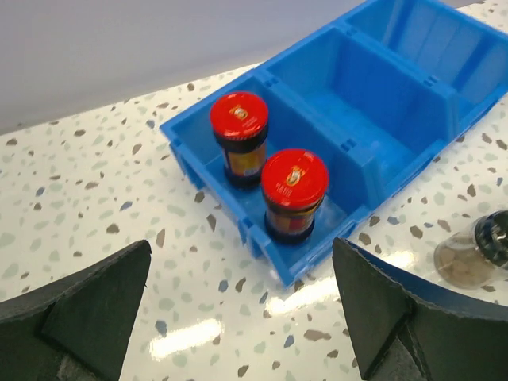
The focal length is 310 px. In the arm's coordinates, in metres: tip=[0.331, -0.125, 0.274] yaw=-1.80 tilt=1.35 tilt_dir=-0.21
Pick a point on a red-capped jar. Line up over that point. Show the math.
Red-capped jar: at (295, 175)
Going straight down, the gripper lands at: (265, 316)
Error right in the image: about 0.037 m
Error up in the image: about 0.112 m
Image right, in the arm's axes = (cos(yaw), sin(yaw)) = (cos(-1.80), sin(-1.80)) = (-0.227, -0.974)
Image up, in the arm's axes = (-sin(yaw), cos(yaw)) = (0.974, -0.227)
Move = error right * image right + error up * image up = 0.037 * (-0.227, -0.974) + 0.112 * (0.974, -0.227) = (0.101, -0.061) m
New position = tip + move = (0.331, -0.125) + (0.101, -0.061) = (0.432, -0.186) m
Length of the move = sqrt(0.101^2 + (-0.061)^2) = 0.118 m
Already lined up (within 0.02 m)? 0.118 >= 0.02, so no
